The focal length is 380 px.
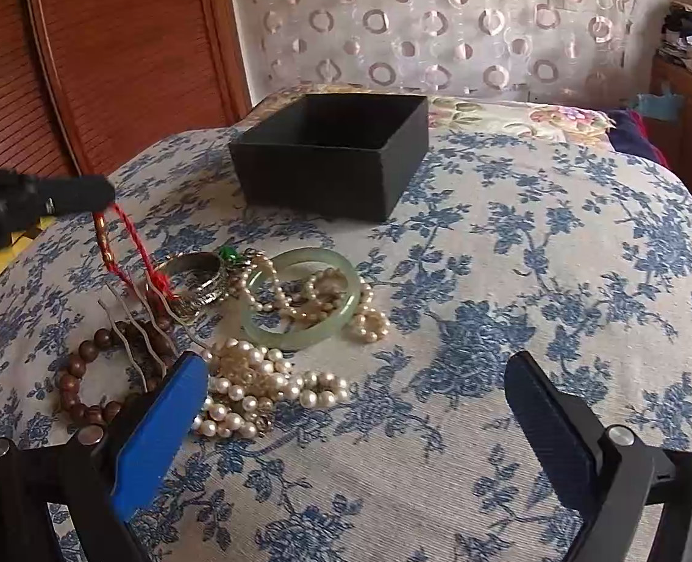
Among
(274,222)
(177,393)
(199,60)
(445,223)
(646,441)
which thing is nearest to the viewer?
(177,393)

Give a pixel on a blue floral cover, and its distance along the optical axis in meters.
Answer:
(541, 300), 0.195 meters

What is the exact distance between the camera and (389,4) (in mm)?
1624

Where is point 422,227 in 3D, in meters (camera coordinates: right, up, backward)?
(0.053, 0.037, -0.256)

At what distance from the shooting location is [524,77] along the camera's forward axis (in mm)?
1672

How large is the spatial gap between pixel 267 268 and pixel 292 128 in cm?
17.8

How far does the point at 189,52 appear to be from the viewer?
105.6 cm

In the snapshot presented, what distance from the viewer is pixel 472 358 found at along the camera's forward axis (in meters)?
0.175

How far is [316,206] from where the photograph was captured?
27.8cm

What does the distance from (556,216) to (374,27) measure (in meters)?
2.027

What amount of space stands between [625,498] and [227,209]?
1.050 feet

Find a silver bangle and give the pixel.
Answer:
[199, 281]

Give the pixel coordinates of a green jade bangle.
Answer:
(303,297)

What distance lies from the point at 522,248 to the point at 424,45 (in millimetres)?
2001

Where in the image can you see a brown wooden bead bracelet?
[83, 381]

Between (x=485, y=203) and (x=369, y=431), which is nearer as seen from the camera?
(x=369, y=431)

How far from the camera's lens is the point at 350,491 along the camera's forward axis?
137 mm

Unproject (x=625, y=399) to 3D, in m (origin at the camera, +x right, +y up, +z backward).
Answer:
(0.135, -0.061, -0.139)

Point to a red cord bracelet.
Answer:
(133,239)

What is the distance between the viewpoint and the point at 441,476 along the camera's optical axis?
13.6 cm

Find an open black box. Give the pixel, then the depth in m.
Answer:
(333, 153), 0.237 m

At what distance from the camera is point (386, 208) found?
25.5 cm

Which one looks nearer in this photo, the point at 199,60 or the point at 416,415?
the point at 416,415
